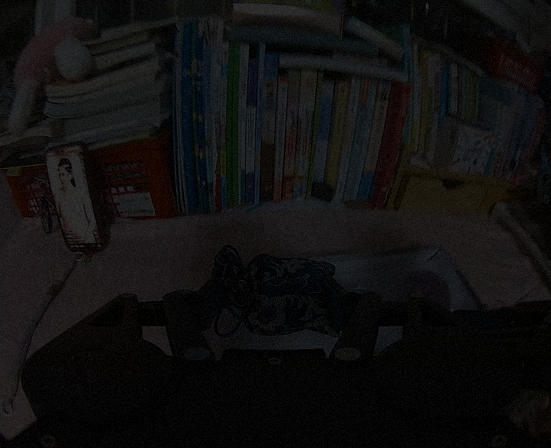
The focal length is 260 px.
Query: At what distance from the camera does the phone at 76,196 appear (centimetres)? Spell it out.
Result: Twenty-eight centimetres
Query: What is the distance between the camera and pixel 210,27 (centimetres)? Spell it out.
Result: Twenty-five centimetres
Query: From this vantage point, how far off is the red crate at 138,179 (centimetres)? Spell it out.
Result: Thirty-four centimetres
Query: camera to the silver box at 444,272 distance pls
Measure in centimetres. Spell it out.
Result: Thirty centimetres
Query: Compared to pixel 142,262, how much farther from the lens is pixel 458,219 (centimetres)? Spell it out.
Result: Twelve centimetres
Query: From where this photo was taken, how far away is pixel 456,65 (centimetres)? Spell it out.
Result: Thirty-four centimetres
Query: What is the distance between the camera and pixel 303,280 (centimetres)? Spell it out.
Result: Thirteen centimetres
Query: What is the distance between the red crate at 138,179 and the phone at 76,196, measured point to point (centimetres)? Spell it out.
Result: Ten centimetres
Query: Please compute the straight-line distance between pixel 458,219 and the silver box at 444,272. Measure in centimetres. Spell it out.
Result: Twenty-one centimetres
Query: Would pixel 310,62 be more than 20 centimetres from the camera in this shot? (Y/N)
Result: Y
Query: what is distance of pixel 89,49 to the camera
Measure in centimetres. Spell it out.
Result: Twenty-four centimetres
